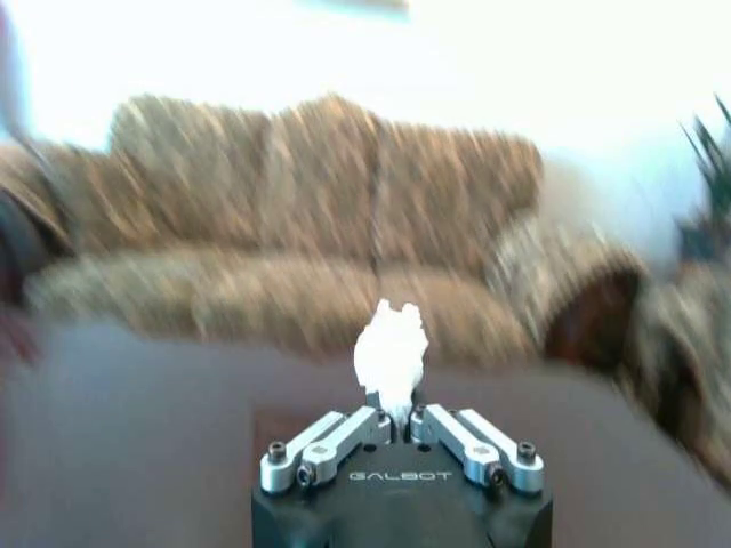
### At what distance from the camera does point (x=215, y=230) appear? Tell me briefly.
The depth is 1.73 metres.

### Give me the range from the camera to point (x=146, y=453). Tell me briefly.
It's roughly 0.51 metres from the lens.

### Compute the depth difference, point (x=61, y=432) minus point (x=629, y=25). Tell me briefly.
Roughly -1.36 metres.

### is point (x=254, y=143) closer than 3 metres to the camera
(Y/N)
Y

